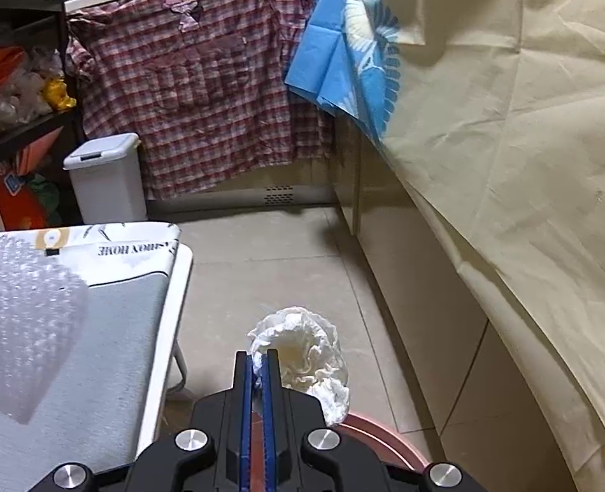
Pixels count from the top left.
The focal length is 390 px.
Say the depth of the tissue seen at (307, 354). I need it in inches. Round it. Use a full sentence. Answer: The tissue seen at (307, 354) has a depth from the camera of 5 inches.
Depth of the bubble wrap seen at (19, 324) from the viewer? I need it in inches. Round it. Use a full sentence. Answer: The bubble wrap seen at (19, 324) sits 6 inches from the camera.
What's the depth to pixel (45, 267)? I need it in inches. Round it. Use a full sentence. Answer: From where the picture was taken, pixel (45, 267) is about 6 inches away.
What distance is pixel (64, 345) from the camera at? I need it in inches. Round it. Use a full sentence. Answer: The depth of pixel (64, 345) is 6 inches.
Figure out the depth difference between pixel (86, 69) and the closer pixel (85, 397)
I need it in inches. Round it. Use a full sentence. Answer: The additional distance from the camera to pixel (86, 69), beyond pixel (85, 397), is 28 inches.
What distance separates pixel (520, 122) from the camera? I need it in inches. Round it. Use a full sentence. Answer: The camera is separated from pixel (520, 122) by 9 inches.
